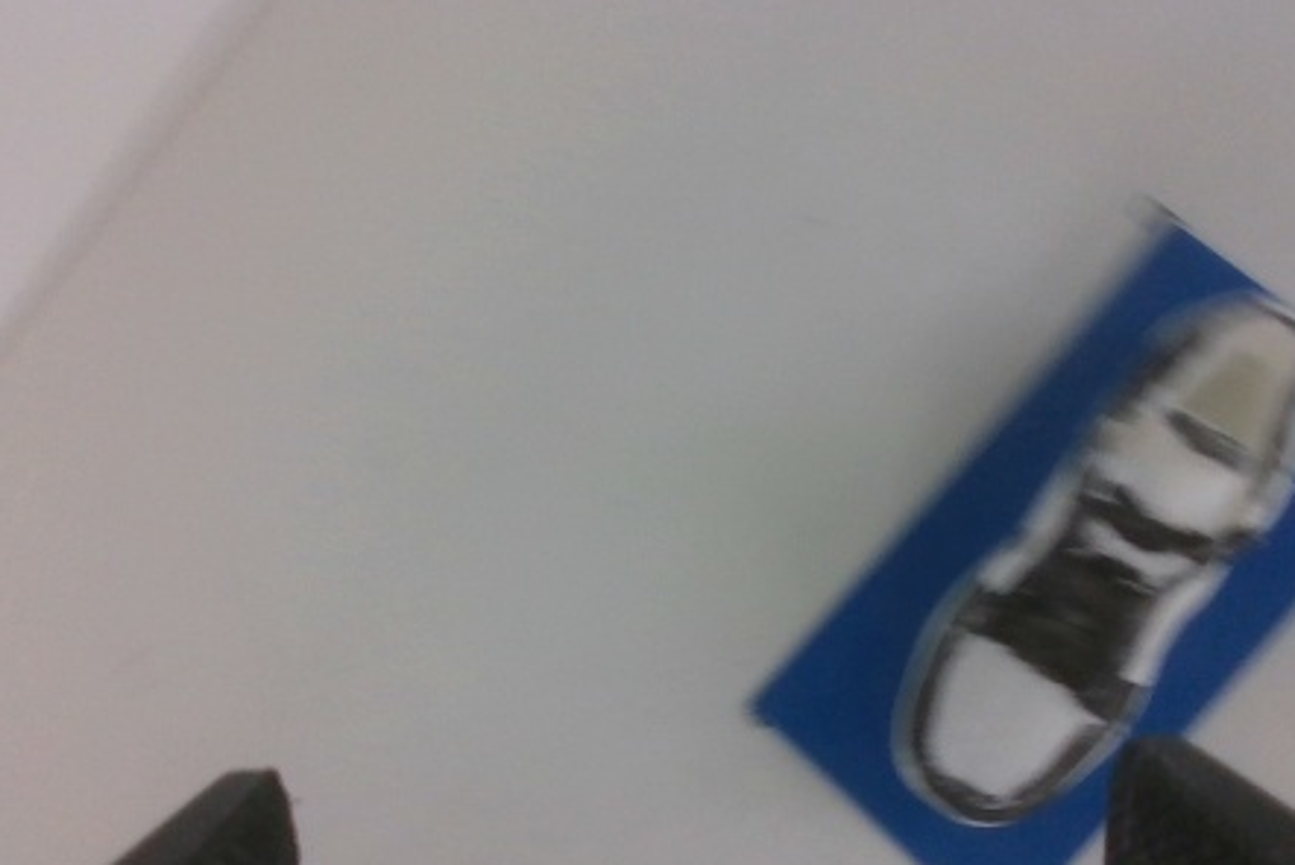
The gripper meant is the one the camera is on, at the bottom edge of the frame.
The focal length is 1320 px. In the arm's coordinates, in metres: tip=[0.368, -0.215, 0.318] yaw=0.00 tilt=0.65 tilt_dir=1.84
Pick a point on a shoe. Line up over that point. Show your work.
Shoe: pixel (1097, 561)
Going straight down, the gripper lands at: (900, 836)
Error right in the image ≈ 0.057 m
Error up in the image ≈ 0.065 m
Image right, in the arm's axes = (cos(yaw), sin(yaw)) = (cos(0.00), sin(0.00)) = (1.000, 0.000)
Image up, in the arm's axes = (-sin(yaw), cos(yaw)) = (0.000, 1.000)
Move = error right × image right + error up × image up = 0.057 × (1.000, 0.000) + 0.065 × (0.000, 1.000) = (0.057, 0.065) m
New position = tip + move = (0.368, -0.215) + (0.057, 0.065) = (0.425, -0.150) m
Distance to move = √(0.057² + 0.065²) = 0.086 m
Already lined up (within 0.02 m)? 0.086 ≥ 0.02, so no
